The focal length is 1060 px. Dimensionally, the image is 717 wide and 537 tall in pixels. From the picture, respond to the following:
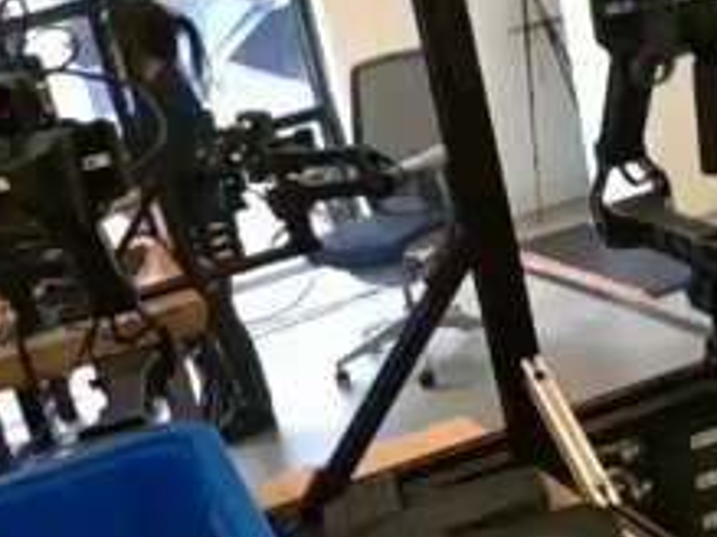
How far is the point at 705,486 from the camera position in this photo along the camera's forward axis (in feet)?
3.40

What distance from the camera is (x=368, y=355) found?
4111 mm

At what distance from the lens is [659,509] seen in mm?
1028

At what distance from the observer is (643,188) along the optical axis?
1.26m

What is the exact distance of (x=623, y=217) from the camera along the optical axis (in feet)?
3.96

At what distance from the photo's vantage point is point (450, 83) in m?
0.92

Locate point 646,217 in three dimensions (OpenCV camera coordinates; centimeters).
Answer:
(30.4, -5.0, 117.0)

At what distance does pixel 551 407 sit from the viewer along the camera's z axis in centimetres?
94.8

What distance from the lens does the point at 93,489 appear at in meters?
0.69

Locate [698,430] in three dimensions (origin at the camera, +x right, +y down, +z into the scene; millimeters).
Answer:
(324, 157, 1028)

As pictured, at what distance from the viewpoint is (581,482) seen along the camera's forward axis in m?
0.91

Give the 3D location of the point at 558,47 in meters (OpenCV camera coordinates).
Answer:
(0.976, -1.077, 5.538)

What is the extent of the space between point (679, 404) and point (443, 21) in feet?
1.38
